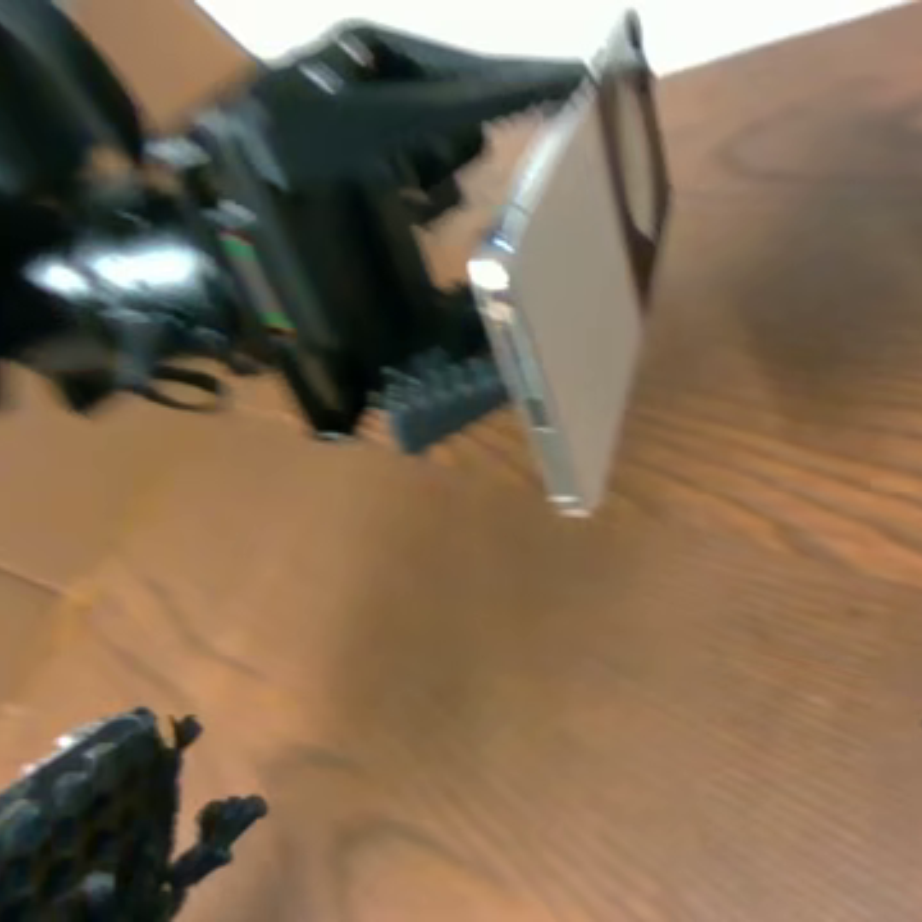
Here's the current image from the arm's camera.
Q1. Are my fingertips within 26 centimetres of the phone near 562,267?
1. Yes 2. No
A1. 1.

